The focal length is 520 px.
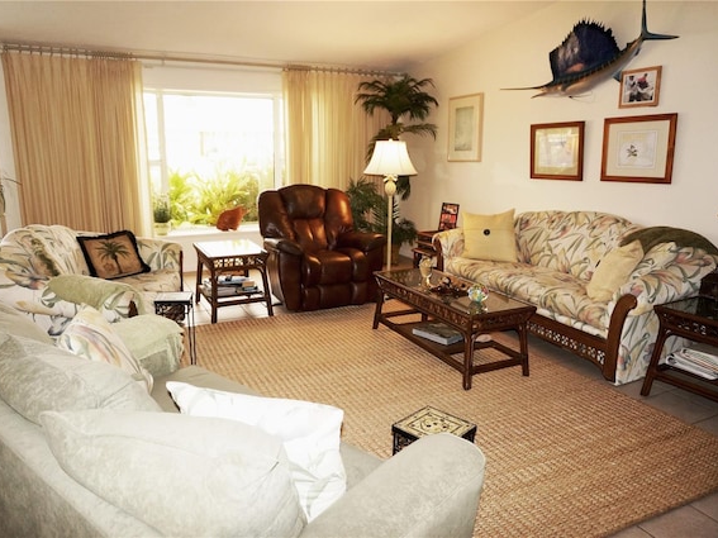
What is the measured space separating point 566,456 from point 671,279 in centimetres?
140

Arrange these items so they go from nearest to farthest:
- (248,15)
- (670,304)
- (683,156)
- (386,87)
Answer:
(670,304) < (683,156) < (248,15) < (386,87)

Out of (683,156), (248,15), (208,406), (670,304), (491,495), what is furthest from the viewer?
(248,15)

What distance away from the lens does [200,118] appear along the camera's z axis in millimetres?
6460

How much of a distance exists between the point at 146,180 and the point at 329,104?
2.44 m

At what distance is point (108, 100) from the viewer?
552 cm

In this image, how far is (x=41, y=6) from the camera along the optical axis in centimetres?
407

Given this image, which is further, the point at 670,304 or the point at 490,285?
the point at 490,285

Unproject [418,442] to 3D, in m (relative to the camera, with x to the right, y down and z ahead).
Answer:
(0.15, 0.45, 1.35)

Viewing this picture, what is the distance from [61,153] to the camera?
17.7 feet

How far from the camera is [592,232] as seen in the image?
417 cm

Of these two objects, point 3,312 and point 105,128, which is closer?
point 3,312

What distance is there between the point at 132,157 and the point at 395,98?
10.4 feet

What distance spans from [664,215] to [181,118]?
5280 millimetres

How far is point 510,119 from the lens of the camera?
5.22 metres

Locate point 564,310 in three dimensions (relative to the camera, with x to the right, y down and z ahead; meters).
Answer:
(1.38, 0.28, 3.52)

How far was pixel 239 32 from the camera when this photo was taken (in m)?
5.01

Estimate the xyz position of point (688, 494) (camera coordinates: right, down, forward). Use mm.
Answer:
(1381, 946, 2209)

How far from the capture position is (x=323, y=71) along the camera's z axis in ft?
21.4

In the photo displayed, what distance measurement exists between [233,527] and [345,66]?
21.2ft

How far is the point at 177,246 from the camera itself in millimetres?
4266

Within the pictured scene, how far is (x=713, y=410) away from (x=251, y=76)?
18.6 feet

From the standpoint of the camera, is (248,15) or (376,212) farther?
(376,212)
